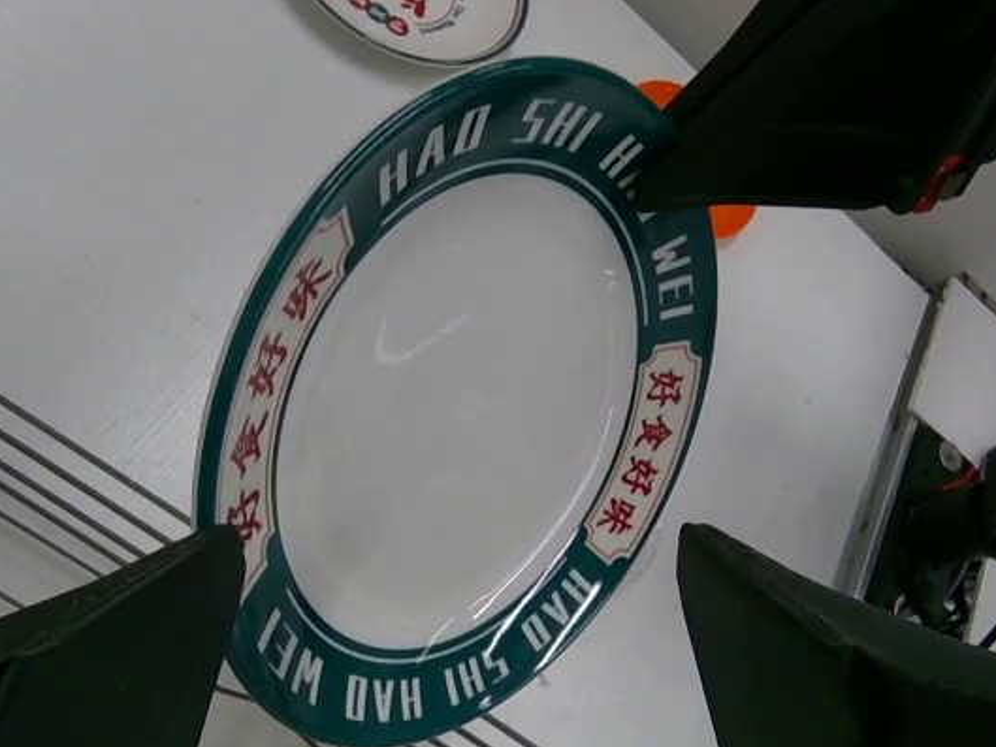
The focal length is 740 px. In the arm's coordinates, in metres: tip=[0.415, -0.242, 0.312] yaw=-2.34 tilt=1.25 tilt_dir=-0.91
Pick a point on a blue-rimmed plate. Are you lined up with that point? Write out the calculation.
Blue-rimmed plate: pixel (462, 382)
Where the gripper would land if lowered vertically: (365, 593)
Offset right in the image ~ 0.024 m
Offset up in the image ~ 0.063 m
Image right, in the arm's axes = (cos(yaw), sin(yaw)) = (cos(-2.34), sin(-2.34)) = (-0.696, -0.718)
Image up, in the arm's axes = (-sin(yaw), cos(yaw)) = (0.718, -0.696)
Move = offset right * image right + offset up * image up = 0.024 * (-0.696, -0.718) + 0.063 * (0.718, -0.696) = (0.029, -0.061) m
New position = tip + move = (0.415, -0.242) + (0.029, -0.061) = (0.444, -0.303) m
Distance to move = sqrt(0.029**2 + (-0.061)**2) = 0.068 m
Lined up (within 0.02 m)? 0.068 >= 0.02, so no
